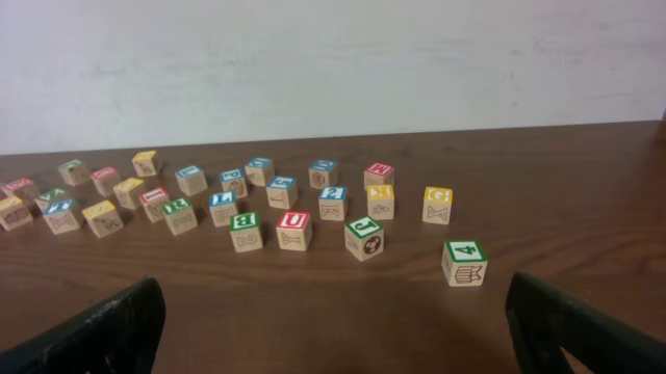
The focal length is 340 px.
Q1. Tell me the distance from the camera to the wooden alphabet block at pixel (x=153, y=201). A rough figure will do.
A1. 16 inches

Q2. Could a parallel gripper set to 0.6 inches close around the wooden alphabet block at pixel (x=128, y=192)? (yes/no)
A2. No

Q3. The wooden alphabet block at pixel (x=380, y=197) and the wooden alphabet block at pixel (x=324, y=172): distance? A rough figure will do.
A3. 4 inches

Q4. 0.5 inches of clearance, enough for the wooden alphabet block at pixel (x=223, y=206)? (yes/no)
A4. No

